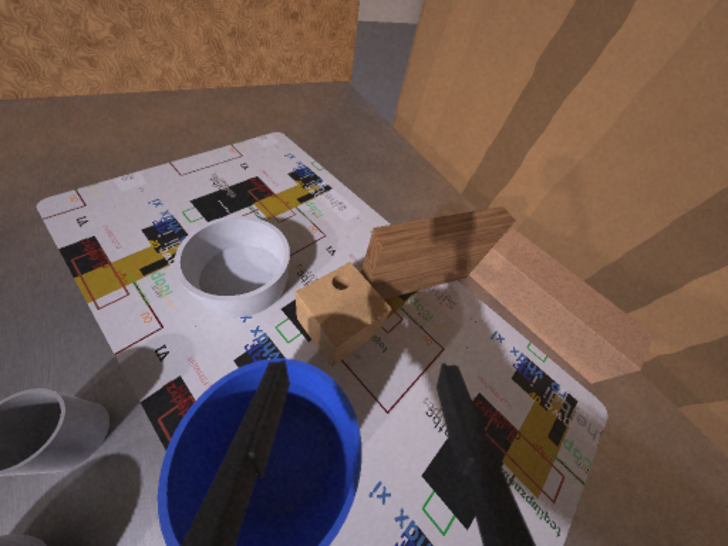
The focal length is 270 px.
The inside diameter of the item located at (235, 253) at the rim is 9.9 cm.
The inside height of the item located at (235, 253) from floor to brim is 4.2 cm.
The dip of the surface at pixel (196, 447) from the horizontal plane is 88°.
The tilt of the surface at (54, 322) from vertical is 90°.
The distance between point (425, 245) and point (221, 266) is 23.2 cm.
